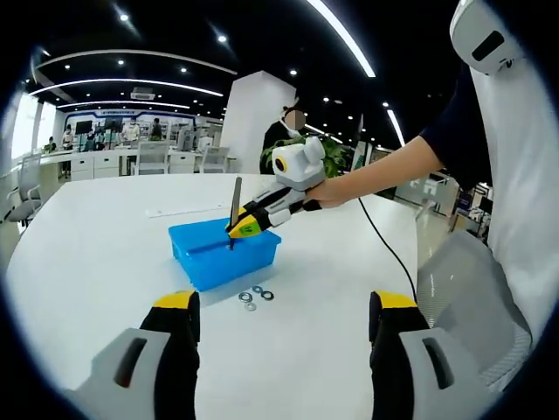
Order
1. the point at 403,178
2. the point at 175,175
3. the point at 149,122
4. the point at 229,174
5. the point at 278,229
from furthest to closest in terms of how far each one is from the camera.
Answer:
1. the point at 149,122
2. the point at 229,174
3. the point at 175,175
4. the point at 278,229
5. the point at 403,178

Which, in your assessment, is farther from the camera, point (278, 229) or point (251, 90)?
point (251, 90)

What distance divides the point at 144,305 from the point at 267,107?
366.1cm

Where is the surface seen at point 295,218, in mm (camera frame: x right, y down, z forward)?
(39, 25, 594)

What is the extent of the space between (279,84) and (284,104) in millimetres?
466

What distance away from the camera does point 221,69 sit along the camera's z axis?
299.8 cm

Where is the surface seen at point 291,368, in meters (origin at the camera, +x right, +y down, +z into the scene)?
(0.008, 0.163, 0.138)

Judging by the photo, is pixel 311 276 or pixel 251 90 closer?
pixel 311 276

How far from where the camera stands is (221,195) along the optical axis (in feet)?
2.232

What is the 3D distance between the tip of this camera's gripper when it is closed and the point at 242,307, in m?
0.133

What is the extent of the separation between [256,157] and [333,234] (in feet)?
9.970

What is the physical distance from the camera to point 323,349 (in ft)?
0.546

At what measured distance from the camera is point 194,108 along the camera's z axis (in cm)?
493.4

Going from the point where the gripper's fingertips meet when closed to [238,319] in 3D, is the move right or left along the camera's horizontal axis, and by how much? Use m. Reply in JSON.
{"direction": "left", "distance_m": 0.059}

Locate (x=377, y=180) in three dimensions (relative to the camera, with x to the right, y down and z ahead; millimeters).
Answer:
(161, -51, 283)

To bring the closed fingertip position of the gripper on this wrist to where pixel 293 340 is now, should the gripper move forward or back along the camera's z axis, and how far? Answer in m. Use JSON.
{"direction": "forward", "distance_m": 0.061}

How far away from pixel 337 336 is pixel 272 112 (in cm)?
374.6

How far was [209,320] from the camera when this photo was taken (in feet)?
0.587

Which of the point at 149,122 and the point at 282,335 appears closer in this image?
the point at 282,335

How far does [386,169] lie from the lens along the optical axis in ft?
0.896

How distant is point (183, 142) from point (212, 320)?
3.443m

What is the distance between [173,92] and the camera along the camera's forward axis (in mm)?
3927

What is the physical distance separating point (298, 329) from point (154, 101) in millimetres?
6567

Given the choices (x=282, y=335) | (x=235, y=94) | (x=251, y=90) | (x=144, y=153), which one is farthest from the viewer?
(x=235, y=94)

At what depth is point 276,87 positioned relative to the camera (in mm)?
3136

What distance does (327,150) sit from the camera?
817 millimetres

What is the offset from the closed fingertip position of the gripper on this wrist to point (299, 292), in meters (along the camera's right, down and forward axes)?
(0.021, 0.069, 0.150)
